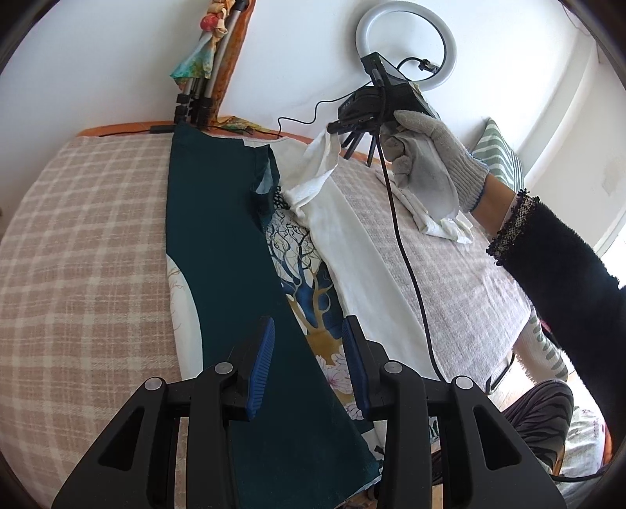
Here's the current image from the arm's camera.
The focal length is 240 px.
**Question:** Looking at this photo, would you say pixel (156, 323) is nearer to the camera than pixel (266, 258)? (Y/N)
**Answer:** Y

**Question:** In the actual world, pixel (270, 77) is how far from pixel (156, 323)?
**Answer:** roughly 47.5cm

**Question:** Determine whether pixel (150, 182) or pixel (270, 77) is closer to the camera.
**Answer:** pixel (150, 182)

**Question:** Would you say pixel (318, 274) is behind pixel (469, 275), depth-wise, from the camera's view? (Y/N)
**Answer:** N

